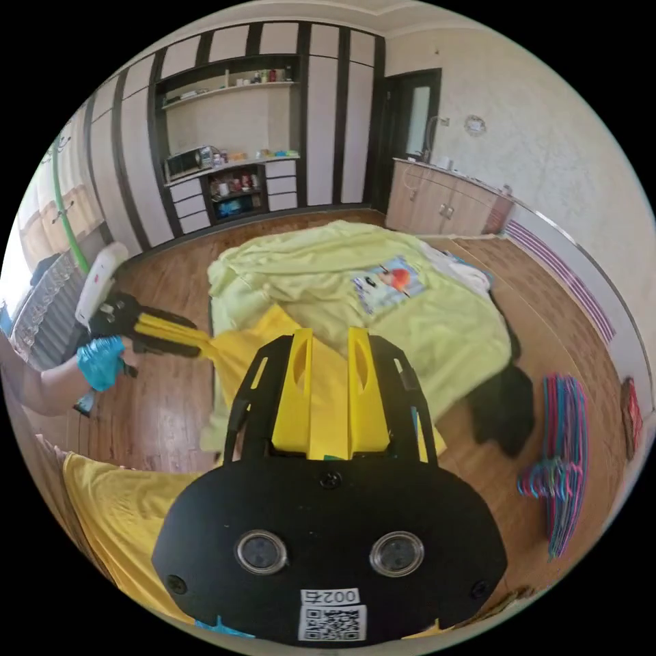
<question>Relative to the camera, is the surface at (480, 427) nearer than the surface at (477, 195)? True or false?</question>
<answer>true</answer>
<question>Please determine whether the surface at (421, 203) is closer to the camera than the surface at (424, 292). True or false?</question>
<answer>false</answer>
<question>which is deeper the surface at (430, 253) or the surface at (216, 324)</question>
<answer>the surface at (430, 253)</answer>
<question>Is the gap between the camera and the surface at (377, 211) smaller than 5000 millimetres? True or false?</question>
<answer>true</answer>
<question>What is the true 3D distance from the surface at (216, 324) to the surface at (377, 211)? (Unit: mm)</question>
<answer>3123 millimetres</answer>
